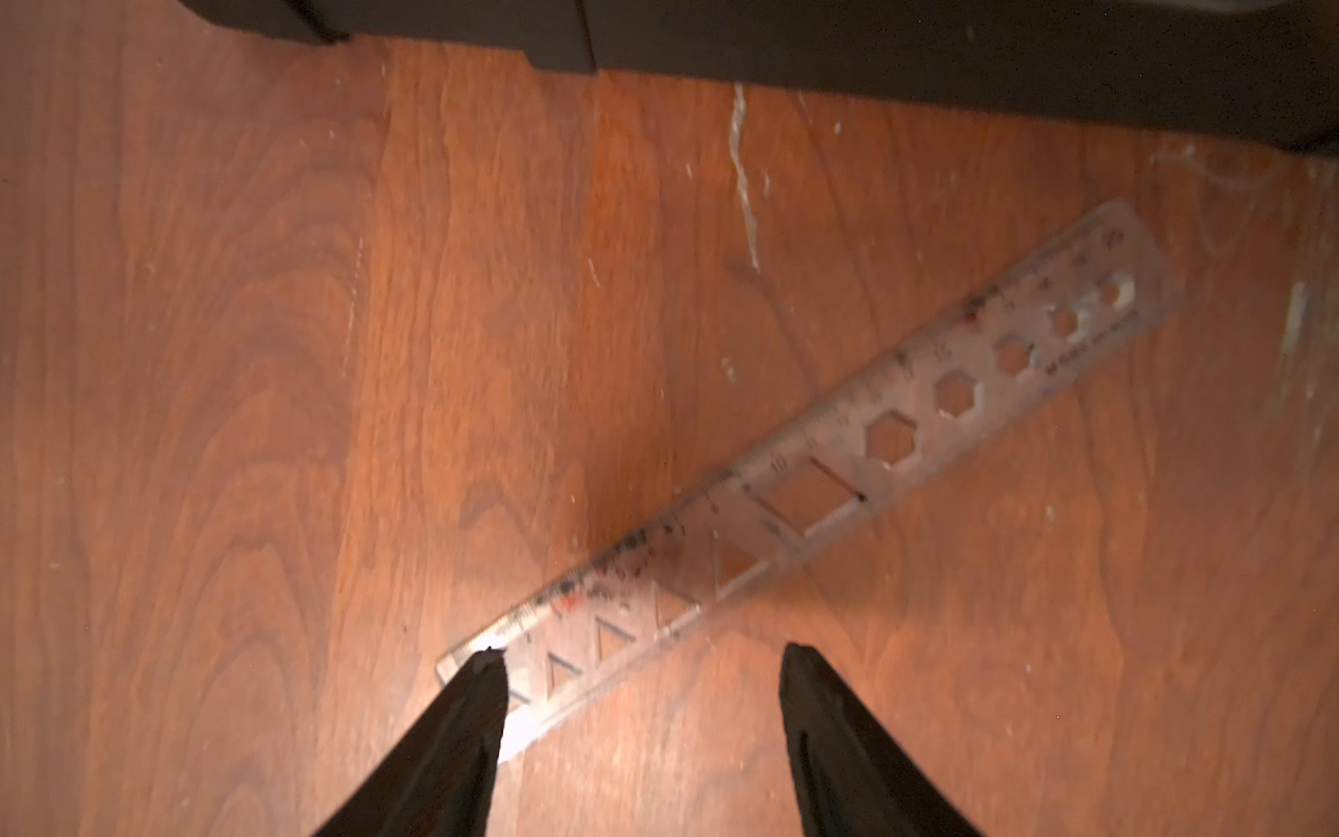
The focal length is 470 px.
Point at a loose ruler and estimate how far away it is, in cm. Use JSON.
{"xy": [689, 539], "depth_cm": 12.6}
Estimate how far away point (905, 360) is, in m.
0.12
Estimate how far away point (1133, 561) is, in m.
0.12
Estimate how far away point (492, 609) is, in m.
0.13
